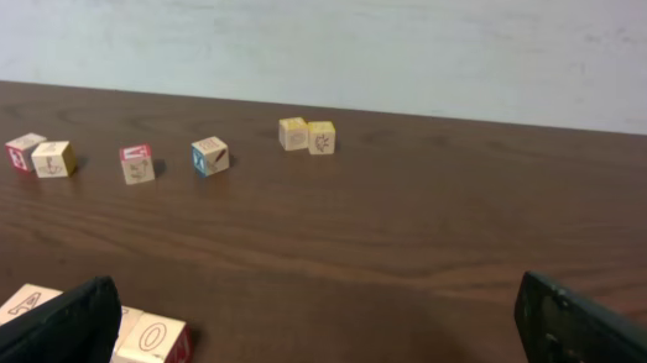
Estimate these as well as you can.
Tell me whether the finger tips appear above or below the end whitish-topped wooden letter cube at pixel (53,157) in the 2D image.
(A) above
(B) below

B

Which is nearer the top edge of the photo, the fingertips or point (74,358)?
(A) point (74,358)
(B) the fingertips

B

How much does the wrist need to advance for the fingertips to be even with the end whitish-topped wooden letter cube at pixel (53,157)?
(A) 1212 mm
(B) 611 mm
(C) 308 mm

C

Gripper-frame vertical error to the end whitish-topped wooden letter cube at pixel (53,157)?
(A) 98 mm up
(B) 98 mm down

B

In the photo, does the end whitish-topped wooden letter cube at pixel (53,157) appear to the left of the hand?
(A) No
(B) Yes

B

